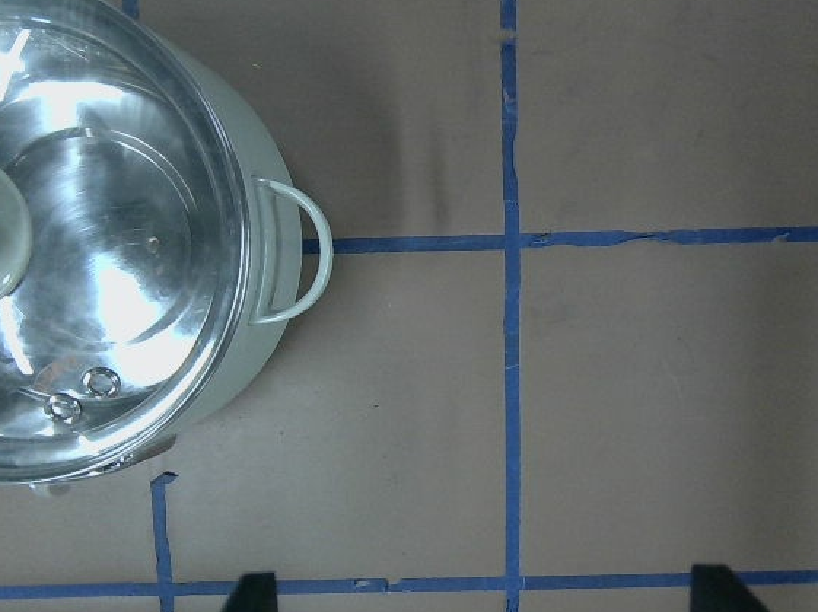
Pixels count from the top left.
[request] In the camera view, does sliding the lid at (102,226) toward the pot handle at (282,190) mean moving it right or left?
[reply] Right.
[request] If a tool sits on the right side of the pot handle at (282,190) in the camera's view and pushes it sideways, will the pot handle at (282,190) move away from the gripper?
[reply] Yes.
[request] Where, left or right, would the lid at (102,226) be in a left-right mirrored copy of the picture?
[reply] Right.
